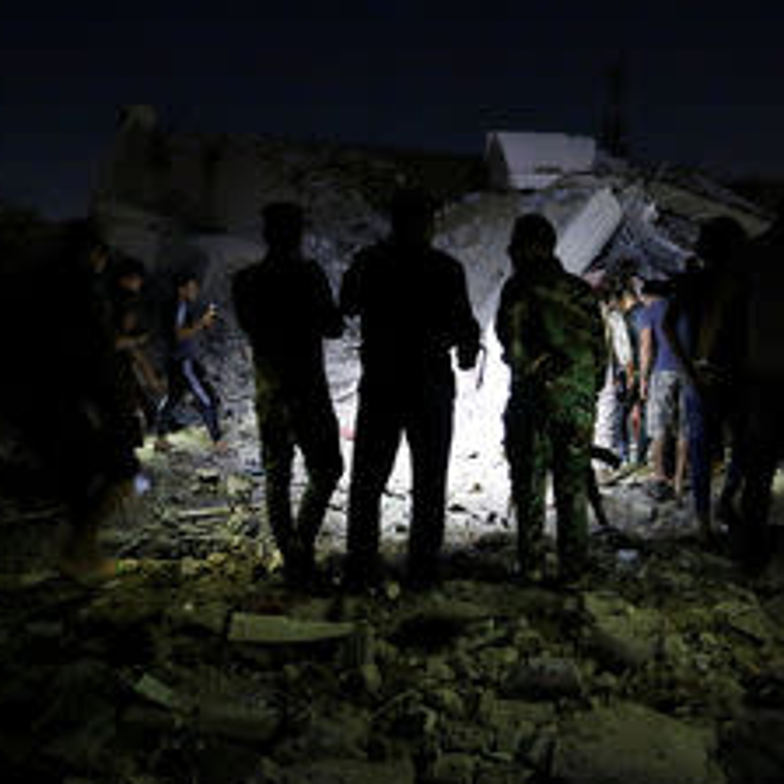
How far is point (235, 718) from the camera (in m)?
2.600
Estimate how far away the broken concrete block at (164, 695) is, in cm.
269.1
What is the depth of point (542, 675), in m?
2.971
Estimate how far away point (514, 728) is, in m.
2.787
